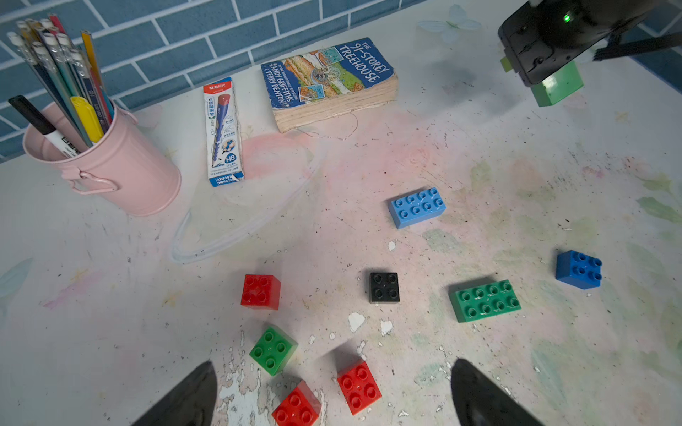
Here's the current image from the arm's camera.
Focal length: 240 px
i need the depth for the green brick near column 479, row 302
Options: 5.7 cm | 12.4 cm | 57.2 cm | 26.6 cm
26.6 cm
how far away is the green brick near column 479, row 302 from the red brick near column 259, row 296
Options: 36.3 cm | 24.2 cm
24.2 cm
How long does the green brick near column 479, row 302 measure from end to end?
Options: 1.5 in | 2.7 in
2.7 in
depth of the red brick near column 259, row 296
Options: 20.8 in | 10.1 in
10.1 in
